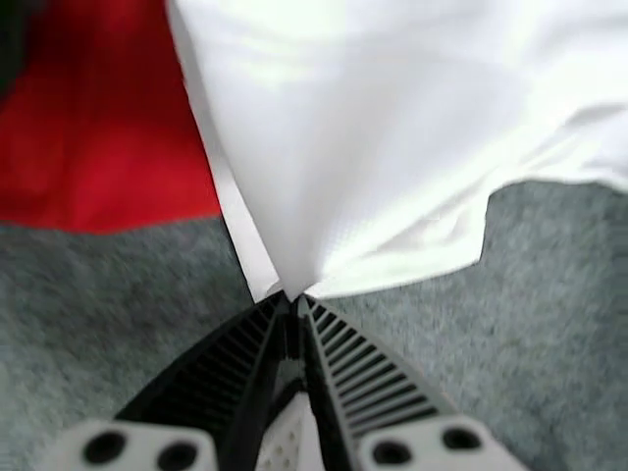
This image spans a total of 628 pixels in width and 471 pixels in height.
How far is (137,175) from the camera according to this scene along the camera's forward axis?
0.184 metres

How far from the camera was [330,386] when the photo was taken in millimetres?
92

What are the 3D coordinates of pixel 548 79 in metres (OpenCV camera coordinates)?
(0.093, -0.059, 0.173)

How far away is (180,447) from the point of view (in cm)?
7.1

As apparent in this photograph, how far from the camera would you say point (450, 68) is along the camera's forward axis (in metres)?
0.169

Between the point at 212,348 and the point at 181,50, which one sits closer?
the point at 212,348

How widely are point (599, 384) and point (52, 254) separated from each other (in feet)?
0.908

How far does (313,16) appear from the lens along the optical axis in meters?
0.167

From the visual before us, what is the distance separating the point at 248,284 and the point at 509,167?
0.400ft

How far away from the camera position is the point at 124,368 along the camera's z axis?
22.8 centimetres

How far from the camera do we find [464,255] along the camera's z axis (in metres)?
0.200

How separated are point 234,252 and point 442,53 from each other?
0.121 m

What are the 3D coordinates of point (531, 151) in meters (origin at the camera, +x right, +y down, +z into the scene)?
(0.088, -0.031, 0.175)

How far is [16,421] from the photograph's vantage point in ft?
0.777

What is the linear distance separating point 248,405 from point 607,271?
192 mm

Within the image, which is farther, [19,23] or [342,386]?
[19,23]

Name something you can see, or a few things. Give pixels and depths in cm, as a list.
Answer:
- white shirt (393, 129): 17.0 cm
